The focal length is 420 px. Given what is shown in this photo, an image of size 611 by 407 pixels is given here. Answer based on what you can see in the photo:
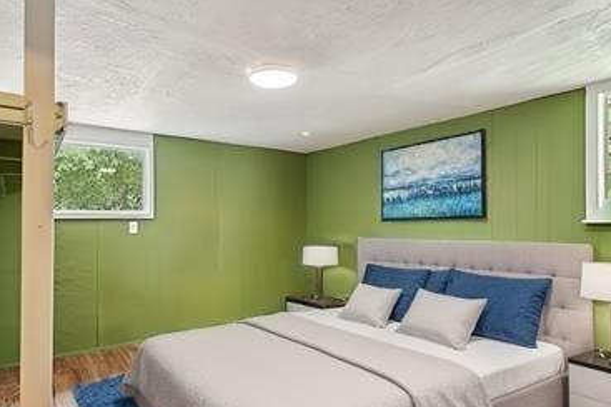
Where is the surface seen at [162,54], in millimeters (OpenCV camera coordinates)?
(-819, -847, 2434)

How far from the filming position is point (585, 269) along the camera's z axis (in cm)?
265

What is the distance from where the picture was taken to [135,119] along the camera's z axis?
391cm

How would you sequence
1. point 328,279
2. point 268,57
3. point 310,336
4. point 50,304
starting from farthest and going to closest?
point 328,279 → point 310,336 → point 268,57 → point 50,304

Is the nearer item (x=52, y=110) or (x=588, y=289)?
(x=52, y=110)

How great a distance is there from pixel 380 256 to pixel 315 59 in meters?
2.44

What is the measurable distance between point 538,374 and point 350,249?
262 cm

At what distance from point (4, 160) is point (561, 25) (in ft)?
10.7

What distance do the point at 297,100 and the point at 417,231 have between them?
1814mm

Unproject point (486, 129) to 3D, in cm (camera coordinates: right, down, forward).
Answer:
(156, -63, 365)

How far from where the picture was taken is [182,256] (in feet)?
15.5

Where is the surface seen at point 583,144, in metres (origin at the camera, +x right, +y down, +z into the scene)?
(1.99, -0.42, 3.03)

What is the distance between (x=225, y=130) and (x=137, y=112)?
99cm

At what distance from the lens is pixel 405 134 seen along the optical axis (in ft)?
14.4

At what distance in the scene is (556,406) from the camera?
2663mm

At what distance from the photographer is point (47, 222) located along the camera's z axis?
4.92 feet

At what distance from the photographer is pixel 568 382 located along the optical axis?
269 centimetres

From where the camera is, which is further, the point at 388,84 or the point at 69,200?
the point at 69,200

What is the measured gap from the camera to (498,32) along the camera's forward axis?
85.9 inches

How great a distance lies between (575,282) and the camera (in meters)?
2.95

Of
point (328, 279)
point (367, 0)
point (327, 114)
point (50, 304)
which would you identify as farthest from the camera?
point (328, 279)

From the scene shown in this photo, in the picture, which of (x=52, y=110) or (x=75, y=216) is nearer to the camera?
(x=52, y=110)

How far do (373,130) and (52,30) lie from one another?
10.9 ft
